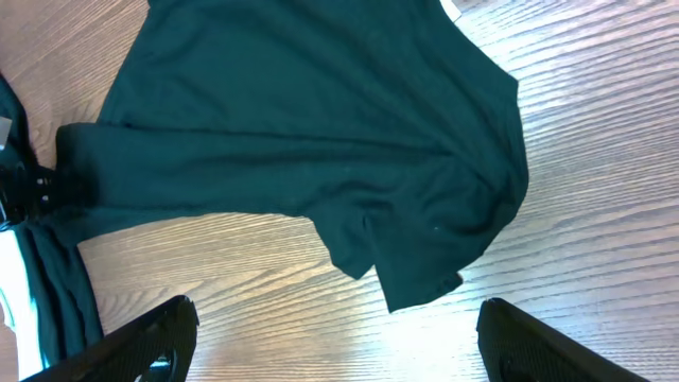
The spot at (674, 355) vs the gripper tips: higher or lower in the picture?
In the picture, the spot at (674, 355) appears lower than the gripper tips.
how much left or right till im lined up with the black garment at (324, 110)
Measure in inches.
0.6 inches left, approximately.
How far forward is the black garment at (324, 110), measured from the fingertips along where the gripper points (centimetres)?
28.2 centimetres or so.
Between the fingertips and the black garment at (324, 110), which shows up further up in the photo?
In the photo, the black garment at (324, 110) appears further up.
